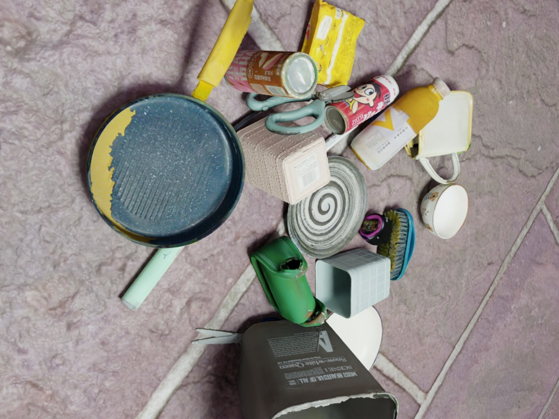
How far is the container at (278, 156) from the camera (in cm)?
79.1
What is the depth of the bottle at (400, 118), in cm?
93.4
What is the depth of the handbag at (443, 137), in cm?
104.9
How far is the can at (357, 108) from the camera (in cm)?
91.4
